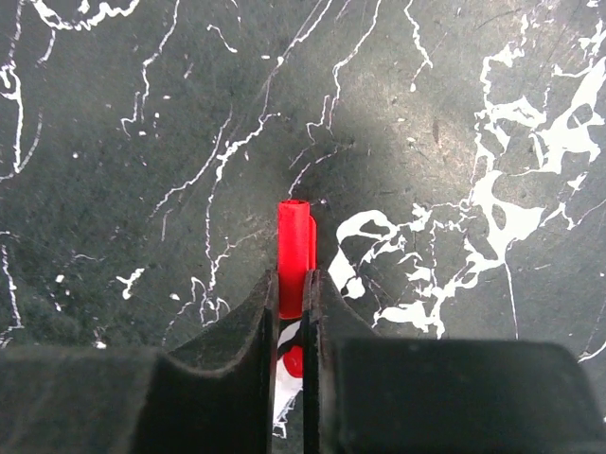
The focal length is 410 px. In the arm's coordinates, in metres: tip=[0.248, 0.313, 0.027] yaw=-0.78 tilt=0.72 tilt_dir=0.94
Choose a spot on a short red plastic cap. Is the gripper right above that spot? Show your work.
Short red plastic cap: pixel (294, 232)
Going straight down, the gripper lands at: (299, 270)
Error right in the picture ≈ 0.002 m
Error up in the picture ≈ 0.018 m
Picture right, in the arm's axes = (cos(yaw), sin(yaw)) = (cos(-0.78), sin(-0.78)) = (0.711, -0.703)
Picture up, in the arm's axes = (-sin(yaw), cos(yaw)) = (0.703, 0.711)
Move = error right × picture right + error up × picture up = 0.002 × (0.711, -0.703) + 0.018 × (0.703, 0.711) = (0.014, 0.011) m
Goal = tip + move = (0.248, 0.313) + (0.014, 0.011) = (0.262, 0.324) m
Distance to move = √(0.014² + 0.011²) = 0.018 m
Lined up (within 0.02 m)? 0.018 < 0.02, so yes
